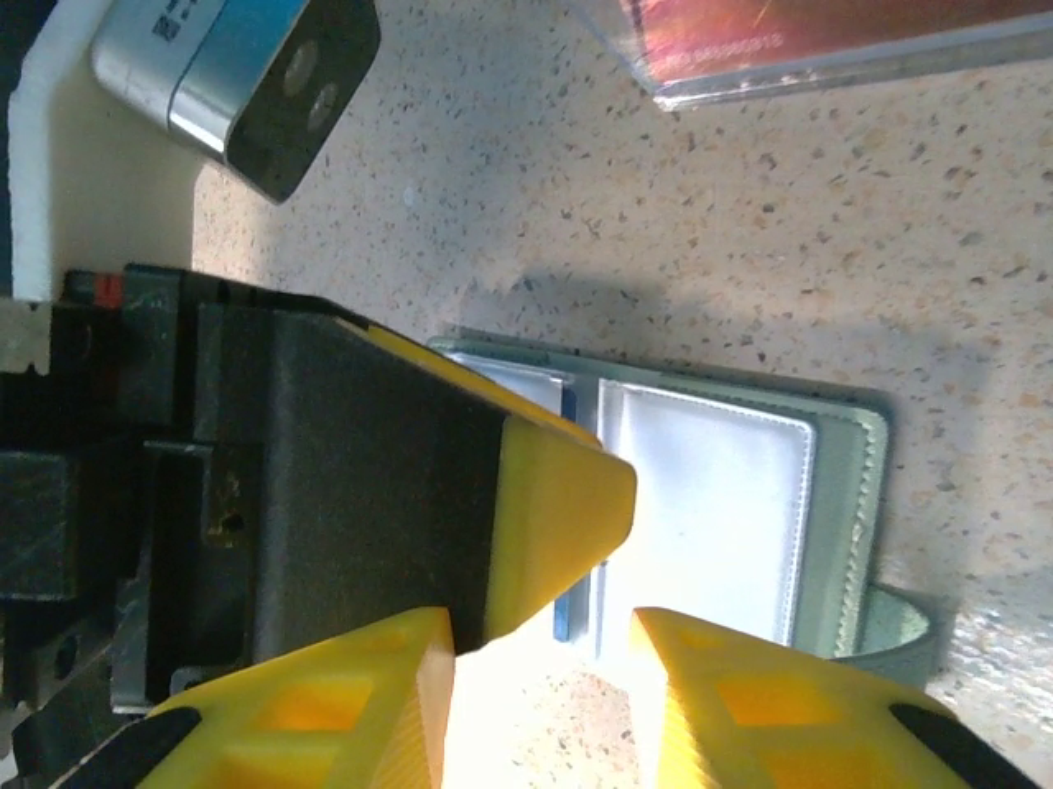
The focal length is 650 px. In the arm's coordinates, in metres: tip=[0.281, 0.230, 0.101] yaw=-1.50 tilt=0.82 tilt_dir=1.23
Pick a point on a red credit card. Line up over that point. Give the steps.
Red credit card: pixel (693, 36)
Going straight down, the gripper lands at: (787, 504)
Gap right in the picture ≈ -0.026 m
Gap up in the picture ≈ 0.109 m
Picture right, in the arm's axes = (cos(yaw), sin(yaw)) = (cos(-1.50), sin(-1.50)) = (0.071, -0.997)
Picture up, in the arm's axes = (-sin(yaw), cos(yaw)) = (0.997, 0.071)
Move = gap right * picture right + gap up * picture up = -0.026 * (0.071, -0.997) + 0.109 * (0.997, 0.071) = (0.107, 0.034) m
Goal = tip + move = (0.281, 0.230) + (0.107, 0.034) = (0.388, 0.264) m
Distance to move = sqrt(0.107^2 + 0.034^2) = 0.112 m
Lined up before the move (within 0.02 m)? 0.112 >= 0.02, so no
